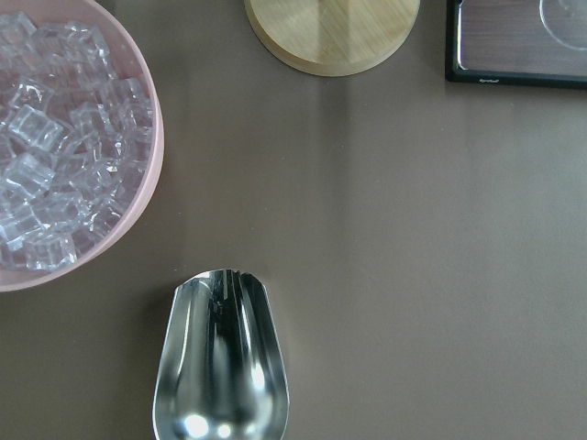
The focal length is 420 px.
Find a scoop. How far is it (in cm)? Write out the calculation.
Pixel: (221, 389)
Edges: (161, 354), (281, 354)
Apparent size = 281 - 161 = 120 px
Real size: about 8.8 cm
Distance = focal length * real size / apparent size = 420 * 8.8 / 120 = 30.8 cm
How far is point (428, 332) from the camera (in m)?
0.347
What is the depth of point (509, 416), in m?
0.341
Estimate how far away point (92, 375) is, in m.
0.343
